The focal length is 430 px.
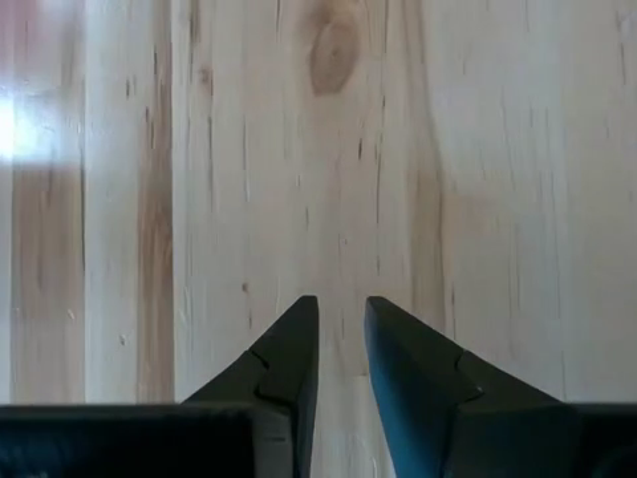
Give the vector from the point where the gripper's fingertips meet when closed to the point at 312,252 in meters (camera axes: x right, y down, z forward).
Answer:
(-0.010, -0.015, 0.032)

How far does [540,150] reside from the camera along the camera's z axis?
12.2 cm

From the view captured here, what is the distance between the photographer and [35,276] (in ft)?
0.59

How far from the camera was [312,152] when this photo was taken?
0.14 m

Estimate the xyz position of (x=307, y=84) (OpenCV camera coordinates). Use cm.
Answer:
(-0.4, -5.2, 14.5)

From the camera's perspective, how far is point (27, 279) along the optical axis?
18.2cm

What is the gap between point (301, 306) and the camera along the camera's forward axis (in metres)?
0.10

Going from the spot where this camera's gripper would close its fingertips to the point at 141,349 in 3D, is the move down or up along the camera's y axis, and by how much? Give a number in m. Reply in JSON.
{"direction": "down", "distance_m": 0.022}

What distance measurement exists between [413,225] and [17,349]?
17.5 cm

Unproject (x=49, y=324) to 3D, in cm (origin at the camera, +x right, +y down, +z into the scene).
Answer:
(-11.3, 3.6, 17.7)

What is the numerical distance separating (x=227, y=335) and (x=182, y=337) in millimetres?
19

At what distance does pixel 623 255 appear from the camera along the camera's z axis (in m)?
0.11

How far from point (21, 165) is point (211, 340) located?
122 mm

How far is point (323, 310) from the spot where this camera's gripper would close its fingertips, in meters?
0.03

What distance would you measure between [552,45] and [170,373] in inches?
6.42

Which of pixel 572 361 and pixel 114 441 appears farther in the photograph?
pixel 572 361

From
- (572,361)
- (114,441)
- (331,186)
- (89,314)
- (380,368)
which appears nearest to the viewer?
(114,441)

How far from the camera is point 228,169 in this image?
0.502 ft

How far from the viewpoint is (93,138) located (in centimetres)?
17.4

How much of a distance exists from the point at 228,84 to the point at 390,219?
0.253 feet

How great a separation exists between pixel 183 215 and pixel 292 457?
0.12 meters

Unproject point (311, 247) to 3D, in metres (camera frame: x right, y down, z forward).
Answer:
(-0.003, 0.003, 0.142)

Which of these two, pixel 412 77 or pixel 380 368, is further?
pixel 412 77

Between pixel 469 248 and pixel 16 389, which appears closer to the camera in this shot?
pixel 469 248

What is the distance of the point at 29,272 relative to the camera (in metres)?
0.18

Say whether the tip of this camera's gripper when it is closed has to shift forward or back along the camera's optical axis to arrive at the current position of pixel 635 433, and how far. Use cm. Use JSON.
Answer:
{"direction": "back", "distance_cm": 7.4}

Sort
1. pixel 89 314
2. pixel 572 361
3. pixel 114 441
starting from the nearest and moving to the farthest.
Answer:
pixel 114 441
pixel 572 361
pixel 89 314
